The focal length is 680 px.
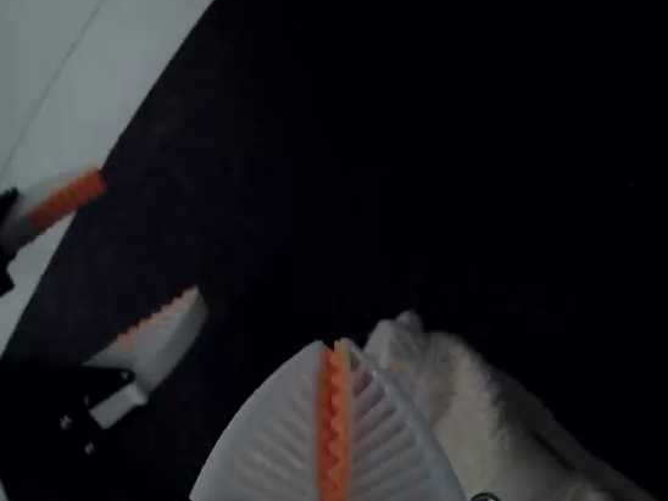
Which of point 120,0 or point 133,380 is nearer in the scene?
point 133,380

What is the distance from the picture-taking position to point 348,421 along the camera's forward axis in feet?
0.369

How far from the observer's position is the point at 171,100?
1.441 ft

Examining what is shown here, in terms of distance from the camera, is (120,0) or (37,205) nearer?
(37,205)

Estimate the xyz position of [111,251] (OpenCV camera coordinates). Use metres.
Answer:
(-0.149, 0.001, 0.434)

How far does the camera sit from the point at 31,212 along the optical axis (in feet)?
0.914

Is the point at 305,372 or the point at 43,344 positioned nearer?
the point at 305,372

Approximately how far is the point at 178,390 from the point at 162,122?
18.3 cm

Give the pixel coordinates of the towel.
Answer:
(478, 437)

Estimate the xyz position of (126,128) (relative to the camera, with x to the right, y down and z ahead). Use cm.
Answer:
(-15.0, -8.8, 46.4)

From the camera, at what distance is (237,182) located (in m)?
0.379

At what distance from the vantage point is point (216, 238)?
377 mm

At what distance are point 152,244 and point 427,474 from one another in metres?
0.333

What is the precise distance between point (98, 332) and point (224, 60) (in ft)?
0.646

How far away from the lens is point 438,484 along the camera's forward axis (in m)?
0.103

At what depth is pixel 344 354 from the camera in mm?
122

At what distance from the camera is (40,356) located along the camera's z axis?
0.458m

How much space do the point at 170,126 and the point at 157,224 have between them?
0.228 feet
